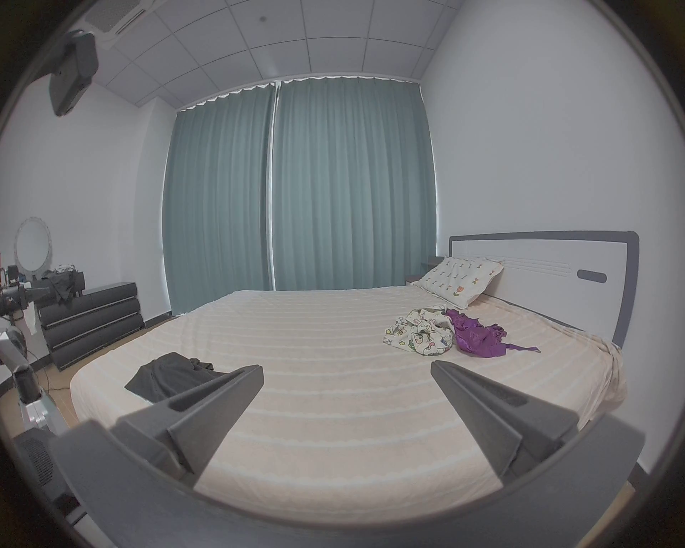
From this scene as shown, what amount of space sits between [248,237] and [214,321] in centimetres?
121.2

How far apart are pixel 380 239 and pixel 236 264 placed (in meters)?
1.581

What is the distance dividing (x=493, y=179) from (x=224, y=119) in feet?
9.302

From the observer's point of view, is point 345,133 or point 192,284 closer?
point 345,133

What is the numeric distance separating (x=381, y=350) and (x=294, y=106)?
251.0 cm

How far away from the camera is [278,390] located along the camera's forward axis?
16.63 inches

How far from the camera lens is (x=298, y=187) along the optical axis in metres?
1.769

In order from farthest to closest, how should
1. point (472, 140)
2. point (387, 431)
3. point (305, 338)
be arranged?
1. point (472, 140)
2. point (305, 338)
3. point (387, 431)

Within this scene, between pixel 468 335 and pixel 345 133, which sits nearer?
pixel 468 335

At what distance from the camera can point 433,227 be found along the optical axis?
187.9 centimetres

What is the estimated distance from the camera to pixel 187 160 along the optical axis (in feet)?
5.399

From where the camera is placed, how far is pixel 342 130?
1.689 metres

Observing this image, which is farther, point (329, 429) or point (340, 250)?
point (340, 250)

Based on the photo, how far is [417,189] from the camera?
1.800 m

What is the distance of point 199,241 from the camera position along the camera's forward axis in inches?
71.33

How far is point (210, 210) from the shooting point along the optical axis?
176.7 centimetres

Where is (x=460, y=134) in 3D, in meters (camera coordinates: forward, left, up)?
(1.191, -1.026, 1.219)

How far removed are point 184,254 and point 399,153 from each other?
274.0 centimetres

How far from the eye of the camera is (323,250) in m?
1.878

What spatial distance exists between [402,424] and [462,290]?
3.189 ft

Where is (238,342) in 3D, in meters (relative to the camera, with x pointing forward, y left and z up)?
(0.660, 0.417, -0.273)

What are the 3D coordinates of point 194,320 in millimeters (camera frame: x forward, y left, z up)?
(841, 819, -252)

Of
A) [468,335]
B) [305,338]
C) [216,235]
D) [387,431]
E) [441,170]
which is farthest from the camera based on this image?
[216,235]
